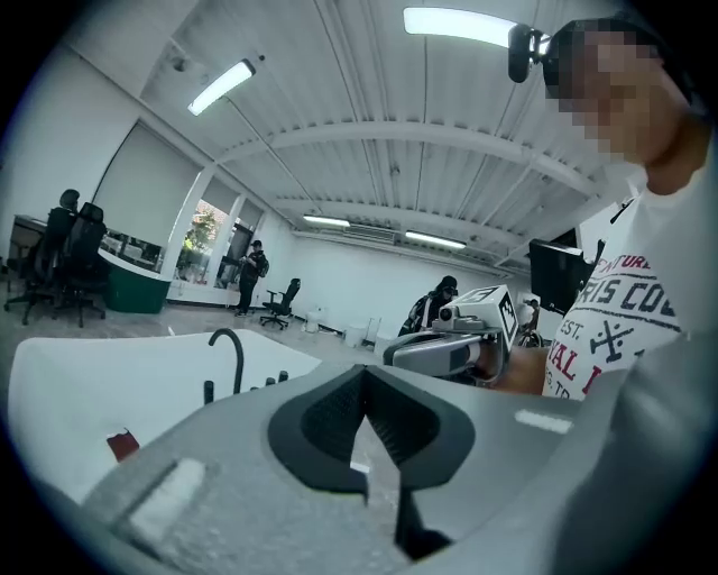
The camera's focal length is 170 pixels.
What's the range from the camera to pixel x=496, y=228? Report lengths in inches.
97.3 in
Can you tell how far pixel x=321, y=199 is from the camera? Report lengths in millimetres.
3404 mm
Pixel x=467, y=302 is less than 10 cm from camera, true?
nope
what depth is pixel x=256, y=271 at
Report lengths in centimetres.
336.9 cm
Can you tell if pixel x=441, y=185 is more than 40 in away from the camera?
yep
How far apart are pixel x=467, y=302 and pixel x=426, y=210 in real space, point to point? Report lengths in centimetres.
303.9 cm
